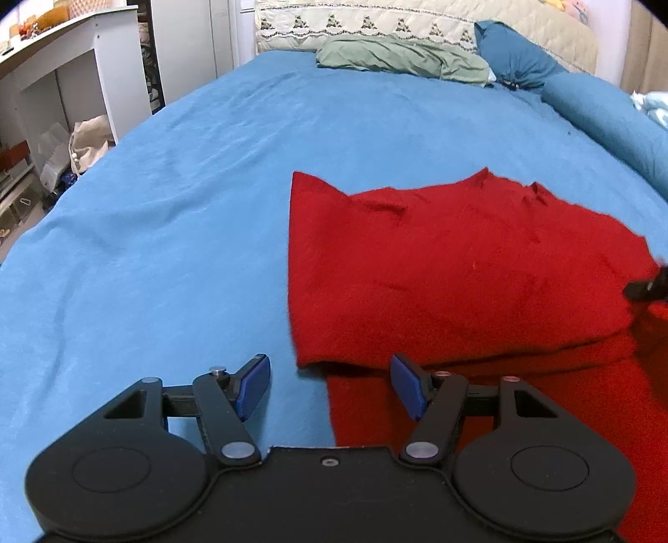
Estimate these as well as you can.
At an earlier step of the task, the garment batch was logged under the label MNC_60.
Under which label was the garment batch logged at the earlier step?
The garment batch was logged under the label MNC_60.
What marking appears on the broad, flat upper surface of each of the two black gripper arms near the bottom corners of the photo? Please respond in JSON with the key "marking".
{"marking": "circle"}
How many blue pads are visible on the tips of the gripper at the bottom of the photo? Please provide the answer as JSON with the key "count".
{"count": 2}
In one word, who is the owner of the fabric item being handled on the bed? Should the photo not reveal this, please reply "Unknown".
Unknown
From where this photo was taken, how far away is the point at (131, 361), in mm? Roughly is fine.
153 millimetres
By what amount is the point at (139, 84) deeper than the point at (304, 237), in mm? Roughly is fine.
318 millimetres
